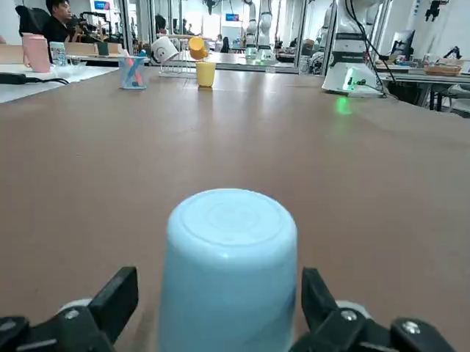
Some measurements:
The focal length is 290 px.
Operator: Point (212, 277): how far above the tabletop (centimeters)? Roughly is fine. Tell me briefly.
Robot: Measured up from the tabletop, point (212, 277) is at 7 cm.
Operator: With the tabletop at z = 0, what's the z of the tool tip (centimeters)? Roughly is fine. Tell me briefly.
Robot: To bring its tips level with the tabletop, the hand must descend 4 cm.
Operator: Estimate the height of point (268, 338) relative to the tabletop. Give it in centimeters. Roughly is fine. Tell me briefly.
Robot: Measured up from the tabletop, point (268, 338) is at 4 cm.
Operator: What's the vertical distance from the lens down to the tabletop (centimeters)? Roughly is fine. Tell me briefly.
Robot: The lens's height over the tabletop is 15 cm.
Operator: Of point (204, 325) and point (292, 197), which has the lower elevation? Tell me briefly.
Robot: Of point (204, 325) and point (292, 197), point (292, 197) is lower.
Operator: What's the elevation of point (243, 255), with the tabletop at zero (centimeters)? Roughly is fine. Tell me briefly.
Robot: Measured up from the tabletop, point (243, 255) is at 8 cm.
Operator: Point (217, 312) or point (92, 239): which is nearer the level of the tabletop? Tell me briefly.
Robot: Of point (217, 312) and point (92, 239), point (92, 239) is lower.
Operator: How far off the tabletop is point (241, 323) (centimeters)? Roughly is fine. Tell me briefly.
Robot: Relative to the tabletop, the height of point (241, 323) is 5 cm.
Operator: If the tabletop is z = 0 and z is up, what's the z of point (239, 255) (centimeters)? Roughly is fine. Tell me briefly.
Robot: Measured up from the tabletop, point (239, 255) is at 8 cm.
